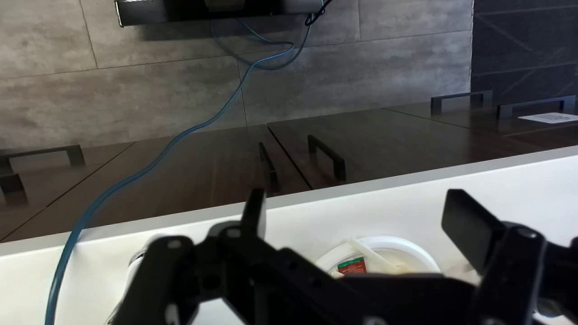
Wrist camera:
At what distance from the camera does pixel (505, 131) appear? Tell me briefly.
Relative to the camera, pixel (505, 131) sits at a depth of 66.7 cm.
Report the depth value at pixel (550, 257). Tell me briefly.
In camera coordinates, pixel (550, 257) has a depth of 11.1 cm.
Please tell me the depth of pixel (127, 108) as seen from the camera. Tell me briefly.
The distance between the lens and pixel (127, 108) is 122.4 cm.
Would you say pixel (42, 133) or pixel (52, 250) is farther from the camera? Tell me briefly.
Between pixel (42, 133) and pixel (52, 250), the one lying at greater depth is pixel (42, 133).
